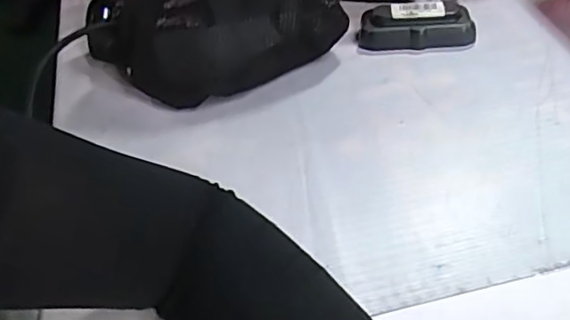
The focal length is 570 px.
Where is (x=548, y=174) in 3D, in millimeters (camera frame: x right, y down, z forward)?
(191, 10, 389)

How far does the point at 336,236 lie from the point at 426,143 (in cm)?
11.6

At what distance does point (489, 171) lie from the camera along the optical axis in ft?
1.306

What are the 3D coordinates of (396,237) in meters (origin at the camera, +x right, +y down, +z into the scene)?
(0.074, 0.051, 0.365)

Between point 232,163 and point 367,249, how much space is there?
0.131 metres

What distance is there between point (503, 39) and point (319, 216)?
28.8cm

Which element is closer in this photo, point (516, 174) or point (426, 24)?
point (516, 174)

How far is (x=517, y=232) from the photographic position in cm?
35.3

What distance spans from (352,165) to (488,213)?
0.360ft

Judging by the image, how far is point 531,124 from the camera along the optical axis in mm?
431

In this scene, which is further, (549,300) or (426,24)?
(426,24)

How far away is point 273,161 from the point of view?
0.435m

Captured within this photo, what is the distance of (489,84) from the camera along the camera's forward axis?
0.472 metres

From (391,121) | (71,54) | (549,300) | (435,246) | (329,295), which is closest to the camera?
(329,295)

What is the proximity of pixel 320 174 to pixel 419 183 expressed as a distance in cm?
7.4

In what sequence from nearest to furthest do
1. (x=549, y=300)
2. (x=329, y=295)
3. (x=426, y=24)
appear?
(x=329, y=295)
(x=549, y=300)
(x=426, y=24)

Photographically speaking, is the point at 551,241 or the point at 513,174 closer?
the point at 551,241

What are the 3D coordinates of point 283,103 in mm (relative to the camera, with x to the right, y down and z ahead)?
(1, -47, 488)

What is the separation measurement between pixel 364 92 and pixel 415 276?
0.203 metres

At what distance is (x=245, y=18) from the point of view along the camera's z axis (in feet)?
1.577

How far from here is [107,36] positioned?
53.9 cm

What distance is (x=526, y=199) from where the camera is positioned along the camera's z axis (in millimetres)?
374

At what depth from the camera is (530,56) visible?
1.658ft
